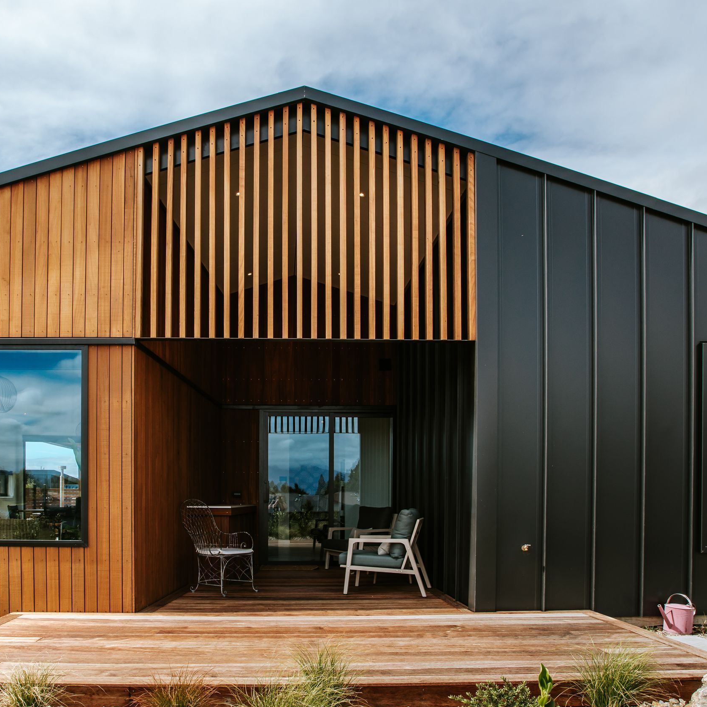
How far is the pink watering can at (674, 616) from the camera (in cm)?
502.0
